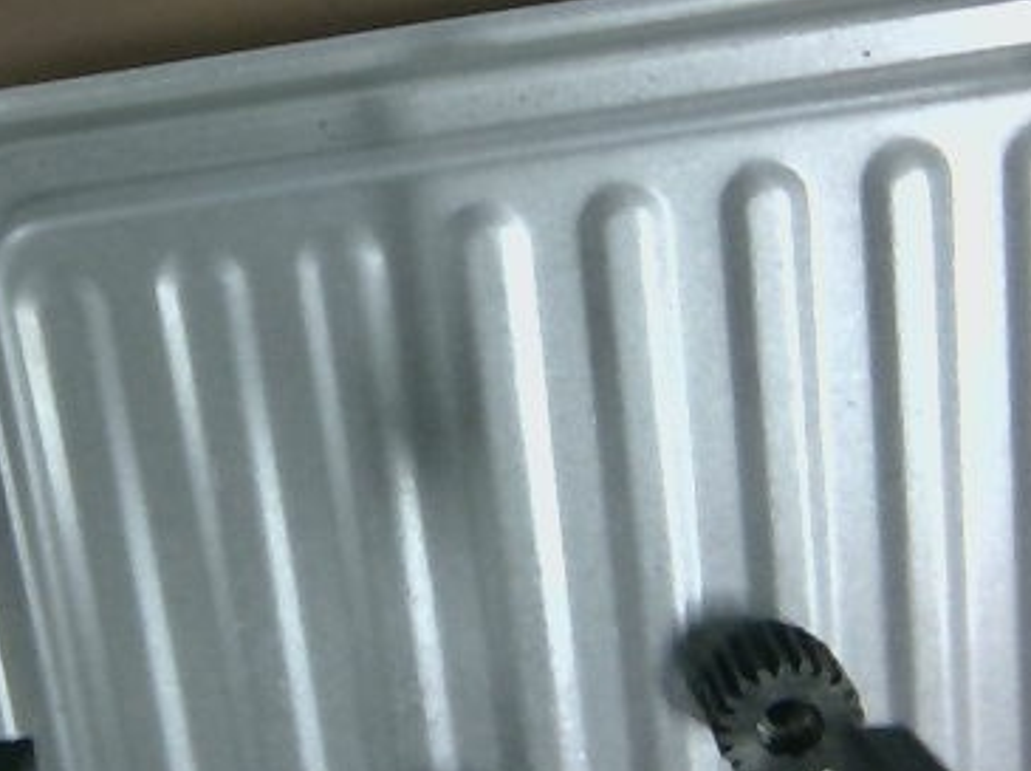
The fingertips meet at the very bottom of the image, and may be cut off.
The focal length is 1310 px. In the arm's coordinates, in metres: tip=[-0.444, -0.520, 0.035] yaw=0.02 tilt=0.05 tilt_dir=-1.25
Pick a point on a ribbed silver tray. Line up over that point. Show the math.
Ribbed silver tray: at (323, 402)
Where the gripper would land: (408, 630)
Offset right in the picture ≈ -0.012 m
Offset up in the picture ≈ 0.036 m
Picture right, in the arm's axes = (cos(yaw), sin(yaw)) = (cos(0.02), sin(0.02)) = (1.000, 0.020)
Picture up, in the arm's axes = (-sin(yaw), cos(yaw)) = (-0.020, 1.000)
Move = offset right * picture right + offset up * picture up = -0.012 * (1.000, 0.020) + 0.036 * (-0.020, 1.000) = (-0.013, 0.036) m
Target = tip + move = (-0.444, -0.520) + (-0.013, 0.036) = (-0.457, -0.484) m
Distance to move = sqrt((-0.013)^2 + 0.036^2) = 0.038 m
Lined up already (within 0.02 m)? 0.038 >= 0.02, so no
